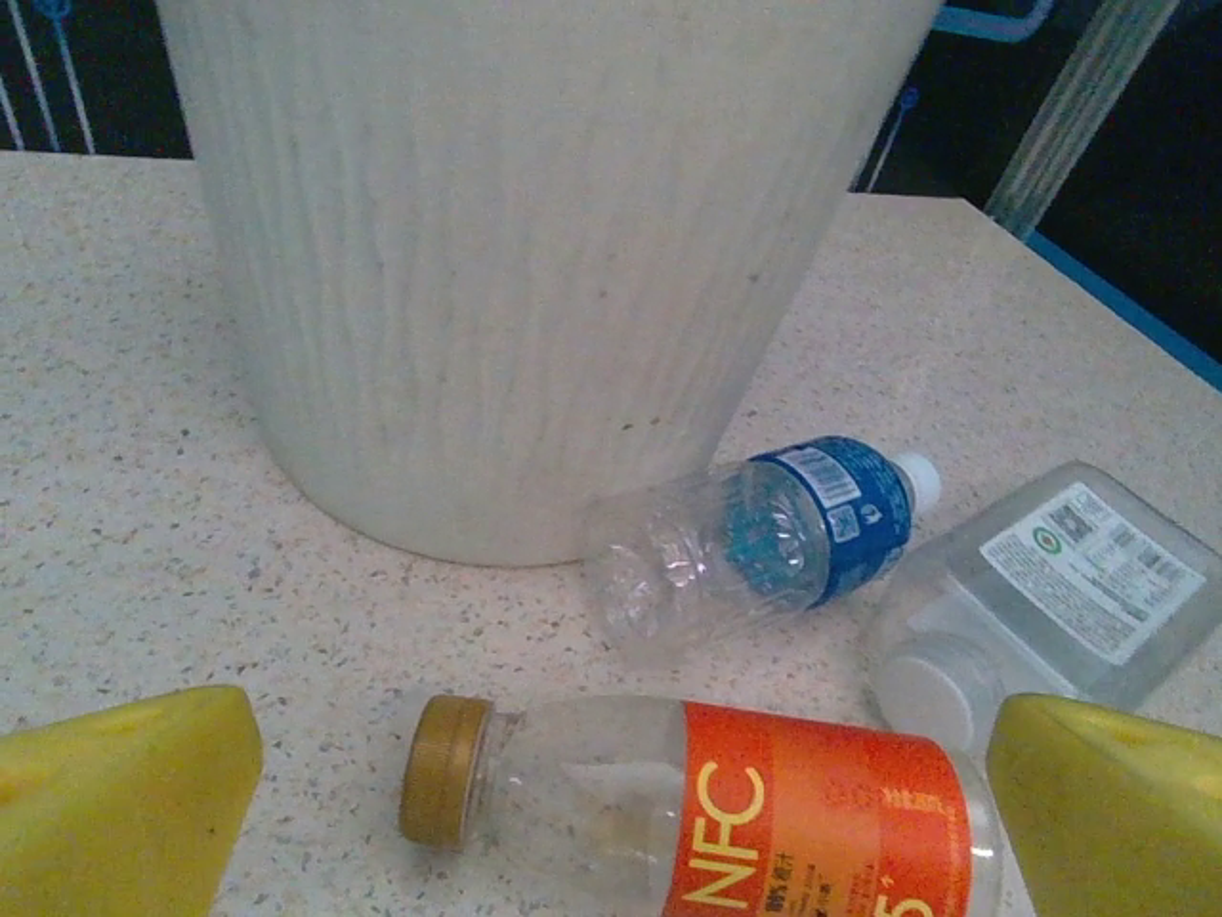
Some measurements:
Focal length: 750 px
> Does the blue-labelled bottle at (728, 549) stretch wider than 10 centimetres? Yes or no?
no
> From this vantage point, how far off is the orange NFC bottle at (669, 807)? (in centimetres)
Looks like 19.2 centimetres.
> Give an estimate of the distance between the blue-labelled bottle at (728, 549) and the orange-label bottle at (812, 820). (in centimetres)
roughly 8.9 centimetres
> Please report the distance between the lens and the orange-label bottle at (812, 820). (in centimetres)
The depth is 18.9 centimetres.
